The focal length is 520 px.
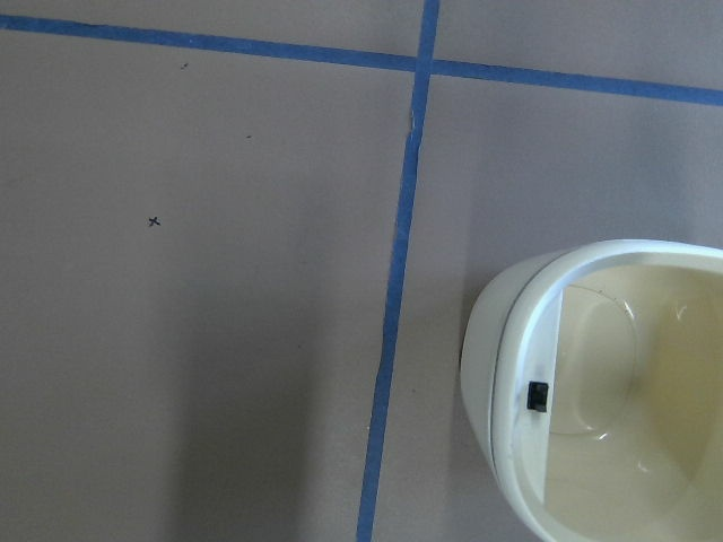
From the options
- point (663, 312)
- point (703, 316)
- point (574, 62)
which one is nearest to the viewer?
point (703, 316)

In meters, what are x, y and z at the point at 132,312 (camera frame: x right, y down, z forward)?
(-0.154, 0.029, 0.350)

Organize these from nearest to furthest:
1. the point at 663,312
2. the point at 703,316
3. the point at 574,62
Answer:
the point at 703,316, the point at 663,312, the point at 574,62

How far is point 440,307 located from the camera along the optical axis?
1.130ft

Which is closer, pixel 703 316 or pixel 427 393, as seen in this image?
pixel 703 316

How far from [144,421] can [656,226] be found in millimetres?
363

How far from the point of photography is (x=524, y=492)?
20.8 cm

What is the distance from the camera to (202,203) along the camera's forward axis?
1.145 ft

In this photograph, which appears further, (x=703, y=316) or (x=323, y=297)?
(x=323, y=297)

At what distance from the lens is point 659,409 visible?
0.324 metres

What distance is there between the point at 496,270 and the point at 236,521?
0.239 metres

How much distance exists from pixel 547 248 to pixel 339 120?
0.161 meters

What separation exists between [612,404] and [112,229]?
13.72 inches

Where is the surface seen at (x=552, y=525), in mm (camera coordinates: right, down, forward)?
(77, 104, 211)

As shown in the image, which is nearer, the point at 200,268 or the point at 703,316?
the point at 703,316

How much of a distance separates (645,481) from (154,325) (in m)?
0.321

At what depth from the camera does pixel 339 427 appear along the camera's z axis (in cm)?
34.6

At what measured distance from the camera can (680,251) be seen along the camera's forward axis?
20.4 centimetres

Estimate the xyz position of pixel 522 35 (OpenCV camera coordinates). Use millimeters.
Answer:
(105, -154, 344)

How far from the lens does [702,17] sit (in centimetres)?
34.2

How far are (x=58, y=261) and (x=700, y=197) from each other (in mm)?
428

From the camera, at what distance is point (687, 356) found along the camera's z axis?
30.1cm

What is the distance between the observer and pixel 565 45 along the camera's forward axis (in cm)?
34.3
